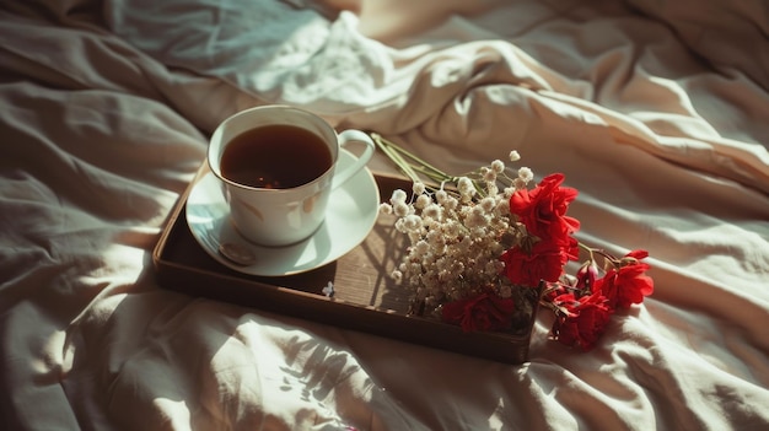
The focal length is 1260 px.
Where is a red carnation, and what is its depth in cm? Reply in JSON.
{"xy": [546, 209], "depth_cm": 85.8}
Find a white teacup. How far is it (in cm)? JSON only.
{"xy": [278, 184], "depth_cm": 94.7}
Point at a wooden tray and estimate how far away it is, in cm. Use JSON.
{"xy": [348, 278], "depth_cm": 96.2}
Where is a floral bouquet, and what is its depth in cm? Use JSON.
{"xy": [504, 252], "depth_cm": 90.3}
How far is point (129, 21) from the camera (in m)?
1.117
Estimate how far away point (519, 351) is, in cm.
89.9
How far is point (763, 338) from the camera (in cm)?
92.0
